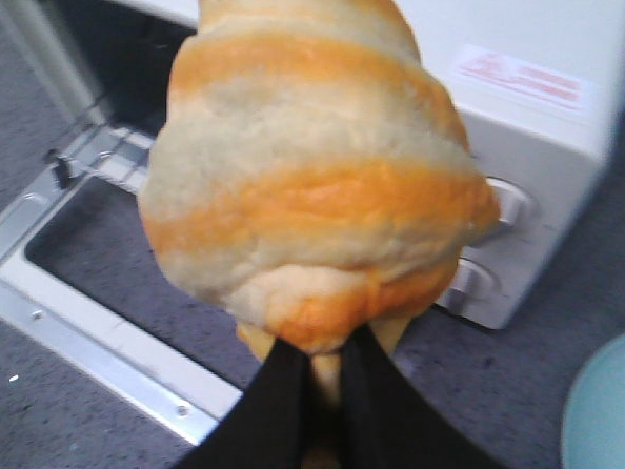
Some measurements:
Query: Identify whichever of the surface at (323,102) and the surface at (80,379) lies farther from the camera.
Result: the surface at (80,379)
Query: depth of the surface at (27,205)
[metres]
Result: roughly 0.422 metres
Query: Compute the norm of the vector from the surface at (525,187) to the surface at (592,146). [metres]
Result: roughly 0.036 metres
Query: Depth estimate for the surface at (525,187), please. [metres]
Result: roughly 0.236 metres
Query: Find the real distance, not the image one, between the surface at (109,198) and the surface at (323,102). [metres]
Result: roughly 0.384 metres
Query: Okay, the surface at (109,198) versus the surface at (592,146): which one's closer to the camera?
Result: the surface at (592,146)
Query: does the camera sit more than 0.06 metres from the surface at (226,55)
(yes/no)
Result: yes
